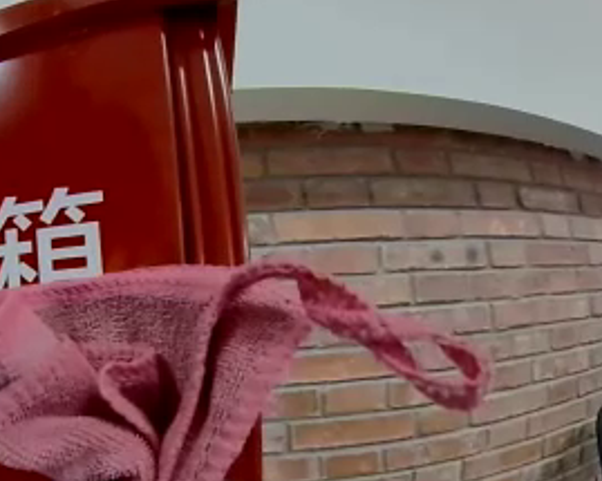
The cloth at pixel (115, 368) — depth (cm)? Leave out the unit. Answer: 8.2
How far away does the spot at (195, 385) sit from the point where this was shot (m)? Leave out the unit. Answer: 0.086
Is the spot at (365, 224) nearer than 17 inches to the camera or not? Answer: no
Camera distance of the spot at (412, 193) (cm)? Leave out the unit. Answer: 67.2
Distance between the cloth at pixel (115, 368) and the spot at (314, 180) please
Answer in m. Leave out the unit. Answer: 0.560
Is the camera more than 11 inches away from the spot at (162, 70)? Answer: no
